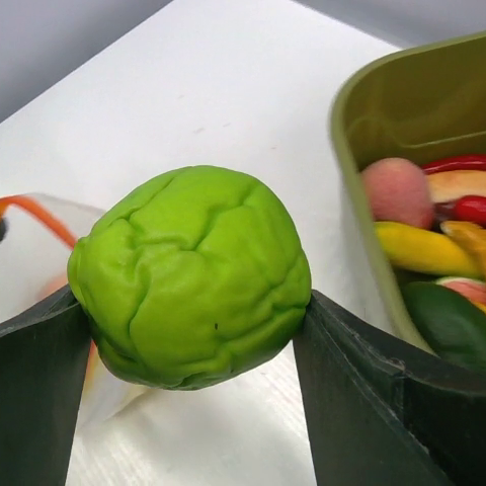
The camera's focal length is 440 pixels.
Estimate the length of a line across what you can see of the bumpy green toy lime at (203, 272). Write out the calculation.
Real size: about 6.1 cm
Edge pixels: (92, 322), (295, 232)
Apparent size = sqrt((295 - 92)^2 + (322 - 232)^2) = 222 px
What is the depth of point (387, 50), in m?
0.57
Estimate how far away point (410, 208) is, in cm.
36.4
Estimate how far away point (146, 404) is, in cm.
41.4
